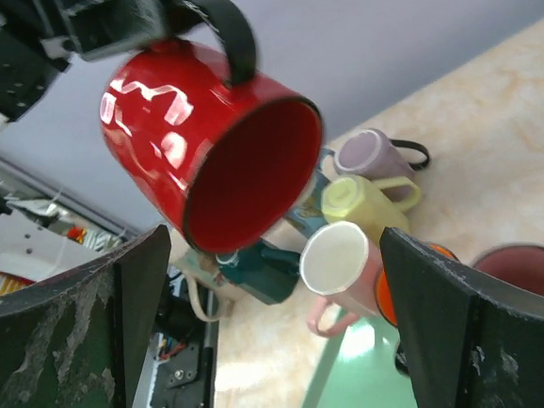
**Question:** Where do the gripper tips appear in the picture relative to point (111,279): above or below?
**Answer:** Above.

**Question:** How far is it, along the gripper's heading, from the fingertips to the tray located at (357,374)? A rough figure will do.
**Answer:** Approx. 2 cm.

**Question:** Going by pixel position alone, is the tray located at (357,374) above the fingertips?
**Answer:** No.

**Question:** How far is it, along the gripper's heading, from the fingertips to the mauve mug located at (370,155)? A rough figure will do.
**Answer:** Approx. 26 cm.

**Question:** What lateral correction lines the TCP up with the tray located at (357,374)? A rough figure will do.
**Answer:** Right by 9 cm.

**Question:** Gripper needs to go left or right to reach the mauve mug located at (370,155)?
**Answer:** Right.

